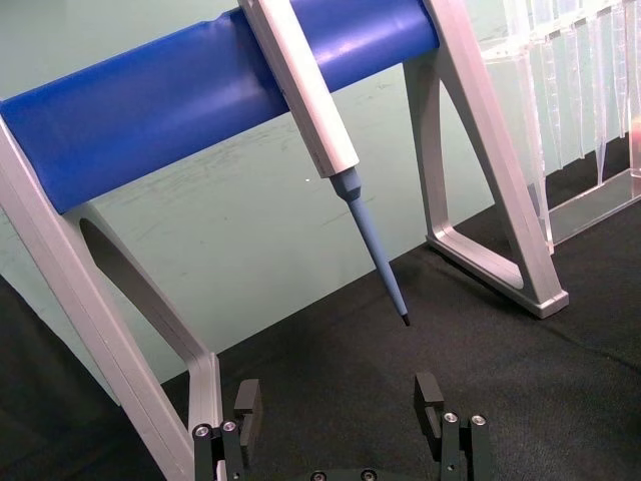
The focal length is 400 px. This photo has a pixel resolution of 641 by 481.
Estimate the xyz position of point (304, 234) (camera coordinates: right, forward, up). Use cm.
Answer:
(-3.1, 71.7, -0.1)

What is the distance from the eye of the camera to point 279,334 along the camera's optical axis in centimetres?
40.0

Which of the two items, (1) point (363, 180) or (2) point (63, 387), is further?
(1) point (363, 180)

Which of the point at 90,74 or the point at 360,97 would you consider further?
the point at 360,97

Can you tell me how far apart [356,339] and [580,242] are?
0.702 feet

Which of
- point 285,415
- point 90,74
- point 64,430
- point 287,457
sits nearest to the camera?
point 90,74

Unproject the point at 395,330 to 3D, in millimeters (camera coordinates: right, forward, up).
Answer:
(63, 340, -82)

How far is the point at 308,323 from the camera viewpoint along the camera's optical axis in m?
0.397

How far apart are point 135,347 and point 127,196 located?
430mm

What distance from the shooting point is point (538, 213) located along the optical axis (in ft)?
1.141

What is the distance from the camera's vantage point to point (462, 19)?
0.826 ft

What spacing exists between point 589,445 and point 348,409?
0.146m

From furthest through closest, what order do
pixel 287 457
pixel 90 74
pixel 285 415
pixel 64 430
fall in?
pixel 64 430, pixel 285 415, pixel 287 457, pixel 90 74

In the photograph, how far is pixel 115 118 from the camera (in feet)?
0.766

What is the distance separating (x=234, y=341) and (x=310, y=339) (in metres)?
0.404

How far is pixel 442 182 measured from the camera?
15.16 inches

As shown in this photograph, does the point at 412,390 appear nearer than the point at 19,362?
Yes

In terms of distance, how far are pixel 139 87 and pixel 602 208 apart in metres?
0.397

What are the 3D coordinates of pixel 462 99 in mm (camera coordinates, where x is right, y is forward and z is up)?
(94, 263, 90)

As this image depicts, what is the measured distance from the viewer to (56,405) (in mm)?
567

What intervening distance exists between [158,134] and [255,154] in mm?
419

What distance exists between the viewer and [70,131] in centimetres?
23.0

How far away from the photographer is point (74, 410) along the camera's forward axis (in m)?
0.585
